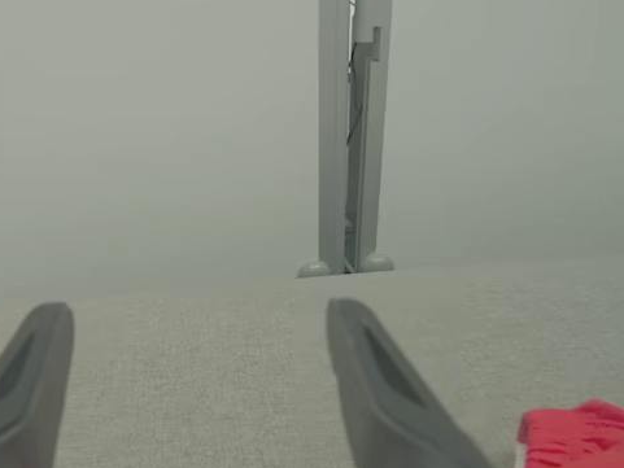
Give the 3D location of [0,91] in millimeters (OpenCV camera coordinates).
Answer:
(-333, -156, 646)

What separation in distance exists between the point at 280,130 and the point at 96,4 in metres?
0.233

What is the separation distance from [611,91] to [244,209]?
426 mm

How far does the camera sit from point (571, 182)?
0.795 m

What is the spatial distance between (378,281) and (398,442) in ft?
1.259

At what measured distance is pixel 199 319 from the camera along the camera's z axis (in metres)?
0.404

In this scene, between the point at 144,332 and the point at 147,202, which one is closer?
the point at 144,332

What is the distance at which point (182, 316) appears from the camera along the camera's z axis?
407 mm

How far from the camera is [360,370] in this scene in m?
0.091

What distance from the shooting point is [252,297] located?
0.433 meters

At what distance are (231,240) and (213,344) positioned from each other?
0.383 m

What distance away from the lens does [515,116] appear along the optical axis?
0.755 metres

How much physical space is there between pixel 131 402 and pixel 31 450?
0.861 ft

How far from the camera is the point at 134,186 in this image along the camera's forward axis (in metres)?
0.707

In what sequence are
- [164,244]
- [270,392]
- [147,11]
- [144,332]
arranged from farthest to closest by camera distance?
[164,244], [147,11], [144,332], [270,392]

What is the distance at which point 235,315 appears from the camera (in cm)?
41.1

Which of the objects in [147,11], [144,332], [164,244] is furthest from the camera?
[164,244]

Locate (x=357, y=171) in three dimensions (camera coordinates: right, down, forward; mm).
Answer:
(50, -72, 756)

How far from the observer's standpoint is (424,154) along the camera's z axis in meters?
0.757

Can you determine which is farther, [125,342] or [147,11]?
[147,11]

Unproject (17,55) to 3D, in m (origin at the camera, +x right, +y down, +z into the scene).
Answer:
(-0.308, -0.190, 0.636)
